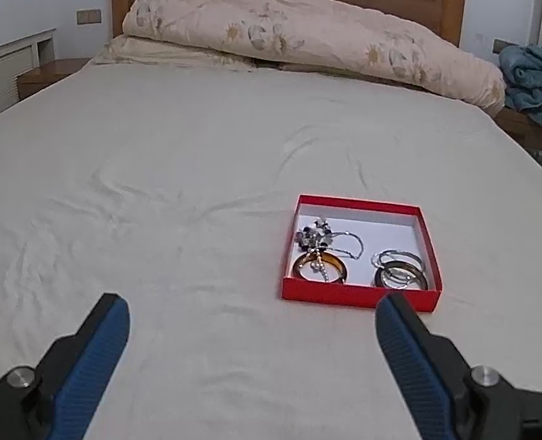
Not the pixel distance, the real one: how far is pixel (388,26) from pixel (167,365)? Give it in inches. 63.0 in
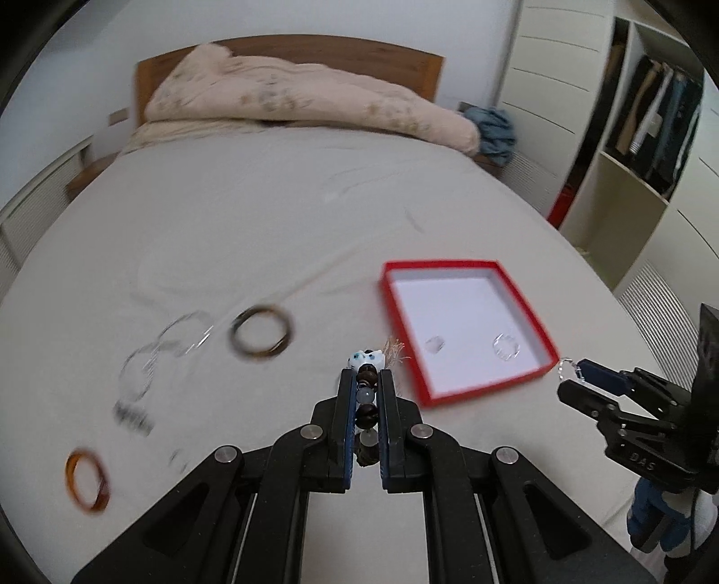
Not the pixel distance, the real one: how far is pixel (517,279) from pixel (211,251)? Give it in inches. 21.3 in
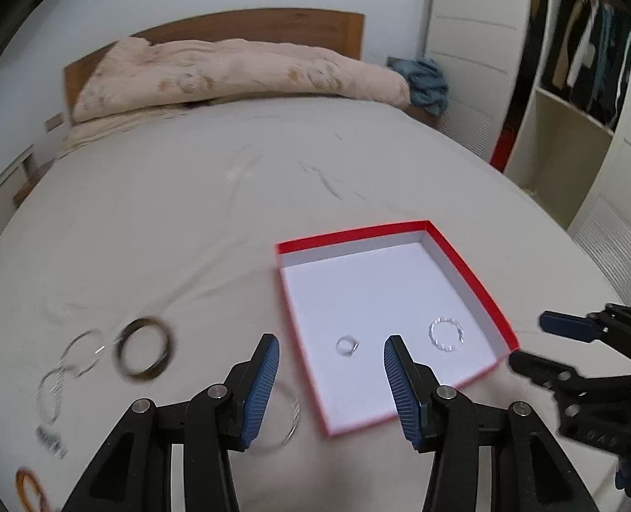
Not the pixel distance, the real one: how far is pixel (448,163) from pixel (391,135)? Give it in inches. 7.9 in
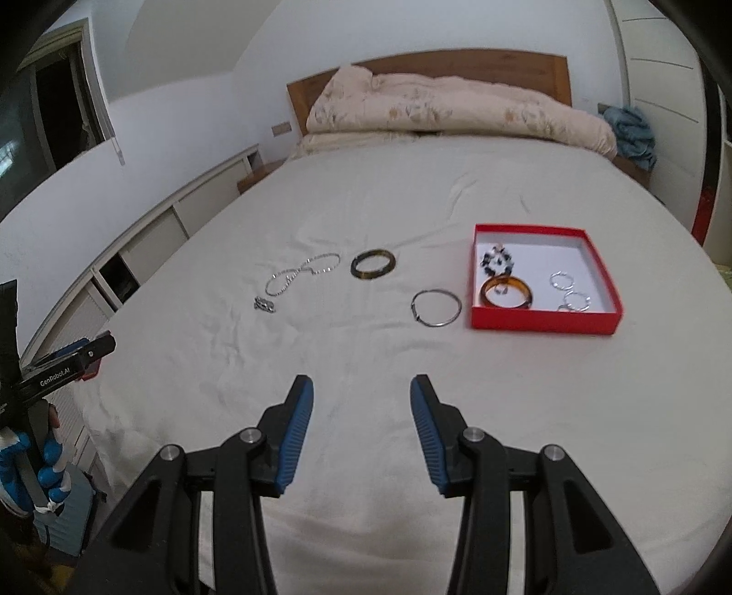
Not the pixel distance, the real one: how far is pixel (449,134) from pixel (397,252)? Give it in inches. 41.1 in
